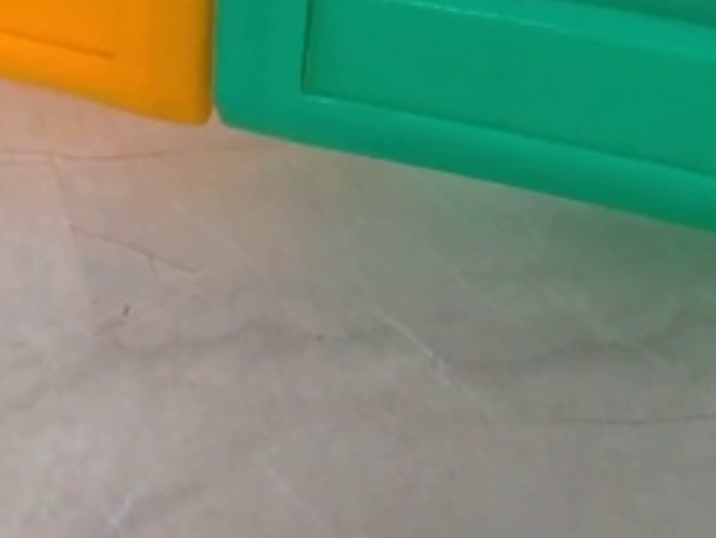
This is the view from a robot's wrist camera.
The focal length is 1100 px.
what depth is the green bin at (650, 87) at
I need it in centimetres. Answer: 16.2
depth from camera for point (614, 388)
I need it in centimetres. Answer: 18.8
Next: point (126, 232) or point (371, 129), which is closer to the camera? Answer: point (371, 129)
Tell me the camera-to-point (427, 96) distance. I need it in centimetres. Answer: 17.0
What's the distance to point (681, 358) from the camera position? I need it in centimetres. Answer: 18.8
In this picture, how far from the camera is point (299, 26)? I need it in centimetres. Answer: 17.0
